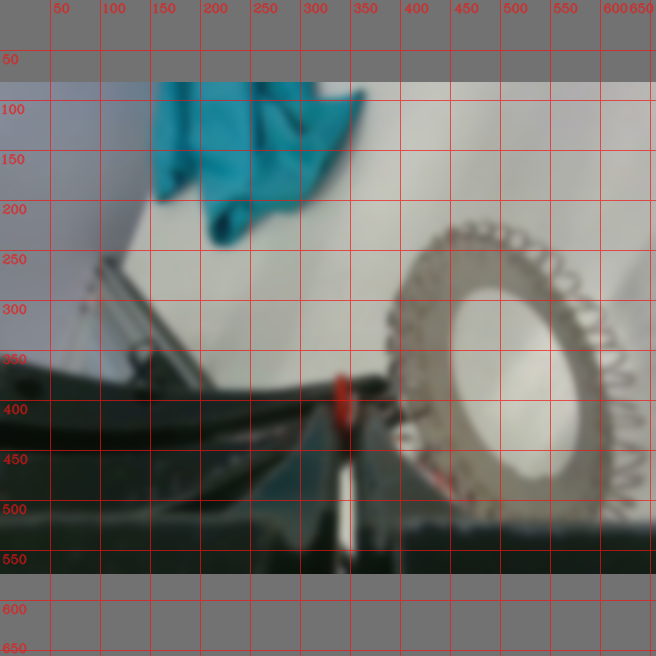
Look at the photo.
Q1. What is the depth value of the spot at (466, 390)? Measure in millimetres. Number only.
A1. 379

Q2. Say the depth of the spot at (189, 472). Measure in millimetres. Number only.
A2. 158

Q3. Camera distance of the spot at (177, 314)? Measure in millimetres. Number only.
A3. 633

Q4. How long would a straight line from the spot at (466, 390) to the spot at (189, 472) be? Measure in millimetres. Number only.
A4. 258

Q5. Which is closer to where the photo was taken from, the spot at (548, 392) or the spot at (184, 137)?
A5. spot at (548, 392)

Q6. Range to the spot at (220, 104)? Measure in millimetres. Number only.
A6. 569

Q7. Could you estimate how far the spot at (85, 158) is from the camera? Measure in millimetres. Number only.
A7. 688

